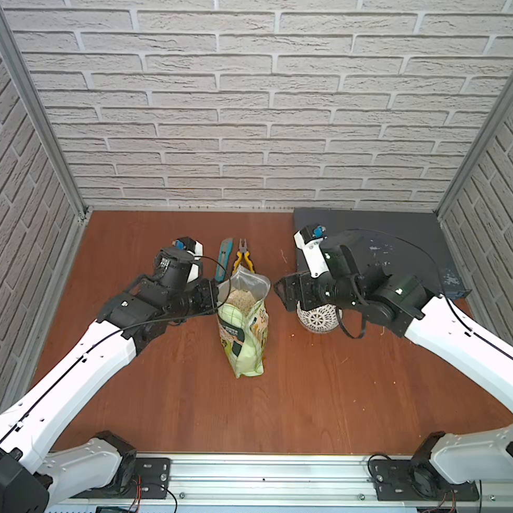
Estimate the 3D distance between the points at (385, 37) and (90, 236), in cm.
96.3
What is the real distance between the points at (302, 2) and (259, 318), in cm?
68.4
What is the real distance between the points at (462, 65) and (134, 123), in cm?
83.6
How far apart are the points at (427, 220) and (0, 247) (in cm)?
123.9
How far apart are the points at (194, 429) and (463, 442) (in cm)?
51.1
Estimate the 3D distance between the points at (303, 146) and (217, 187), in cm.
29.8
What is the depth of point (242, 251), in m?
1.112
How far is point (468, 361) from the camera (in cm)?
46.8
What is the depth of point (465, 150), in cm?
109.0
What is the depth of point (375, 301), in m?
0.530
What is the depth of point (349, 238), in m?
0.567
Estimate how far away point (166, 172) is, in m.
1.160
